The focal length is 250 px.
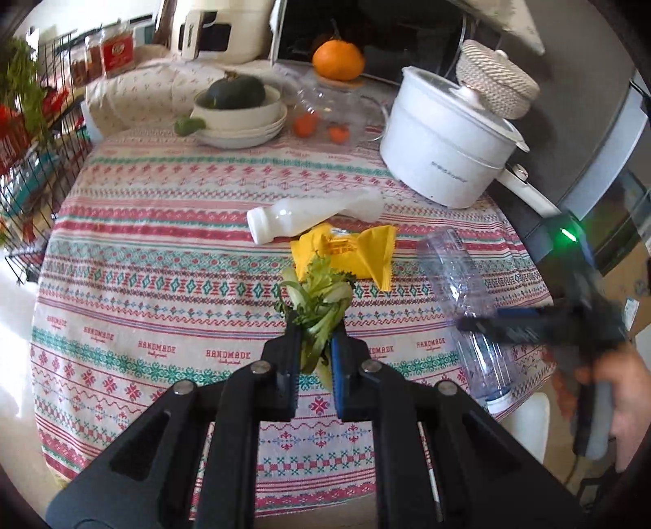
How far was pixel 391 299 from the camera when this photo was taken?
0.27 m

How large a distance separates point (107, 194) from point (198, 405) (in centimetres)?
36.5

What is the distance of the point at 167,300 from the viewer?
0.21 m

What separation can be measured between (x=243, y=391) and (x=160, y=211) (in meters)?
0.29

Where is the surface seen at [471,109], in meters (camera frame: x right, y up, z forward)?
(0.206, 0.194, 0.239)

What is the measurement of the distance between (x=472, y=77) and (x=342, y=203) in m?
0.34

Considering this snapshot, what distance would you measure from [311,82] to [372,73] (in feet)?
0.49

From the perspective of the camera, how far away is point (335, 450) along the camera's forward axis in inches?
6.66

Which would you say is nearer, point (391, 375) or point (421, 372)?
point (391, 375)

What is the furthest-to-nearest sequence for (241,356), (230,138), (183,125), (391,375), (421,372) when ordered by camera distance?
1. (230,138)
2. (183,125)
3. (421,372)
4. (241,356)
5. (391,375)

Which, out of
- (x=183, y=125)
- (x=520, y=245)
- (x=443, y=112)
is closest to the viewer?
(x=443, y=112)

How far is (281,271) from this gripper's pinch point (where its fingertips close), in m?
0.14

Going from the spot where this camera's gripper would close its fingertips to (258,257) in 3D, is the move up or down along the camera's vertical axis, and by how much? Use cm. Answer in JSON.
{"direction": "up", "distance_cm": 3.4}

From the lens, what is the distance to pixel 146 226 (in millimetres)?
254

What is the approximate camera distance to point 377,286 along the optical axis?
0.26 meters

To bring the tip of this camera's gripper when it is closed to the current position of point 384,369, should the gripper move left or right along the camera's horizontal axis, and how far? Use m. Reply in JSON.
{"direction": "right", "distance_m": 0.023}

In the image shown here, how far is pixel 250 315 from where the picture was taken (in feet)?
0.75

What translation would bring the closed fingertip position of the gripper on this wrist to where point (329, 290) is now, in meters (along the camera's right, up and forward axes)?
(0.007, 0.019, -0.013)

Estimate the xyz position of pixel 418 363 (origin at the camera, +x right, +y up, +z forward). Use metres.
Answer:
(0.109, -0.113, 0.231)

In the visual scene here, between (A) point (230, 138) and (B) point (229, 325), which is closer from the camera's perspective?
(B) point (229, 325)

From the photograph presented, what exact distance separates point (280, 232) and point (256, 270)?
4.8 cm

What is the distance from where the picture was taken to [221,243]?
0.27 metres

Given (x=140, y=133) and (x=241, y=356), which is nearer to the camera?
(x=241, y=356)

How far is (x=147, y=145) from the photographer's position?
1.114 ft

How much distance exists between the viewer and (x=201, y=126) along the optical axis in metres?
0.31

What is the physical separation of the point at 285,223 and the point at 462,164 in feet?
0.87

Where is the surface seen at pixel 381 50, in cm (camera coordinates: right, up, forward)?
(12.7, 39.5, 34.4)
